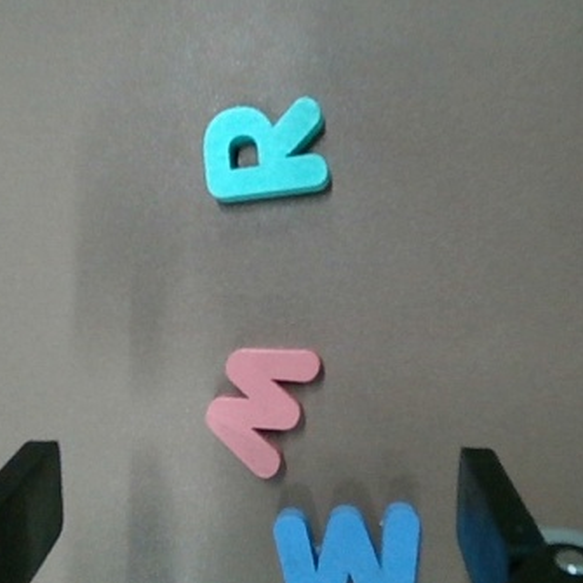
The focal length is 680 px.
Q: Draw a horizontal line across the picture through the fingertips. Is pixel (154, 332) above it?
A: yes
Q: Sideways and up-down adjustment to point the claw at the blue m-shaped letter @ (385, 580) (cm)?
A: 3.2cm to the right, 3.2cm down
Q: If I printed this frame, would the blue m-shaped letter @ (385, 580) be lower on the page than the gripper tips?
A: yes
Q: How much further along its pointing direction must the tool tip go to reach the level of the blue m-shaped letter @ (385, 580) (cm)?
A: 0.9cm
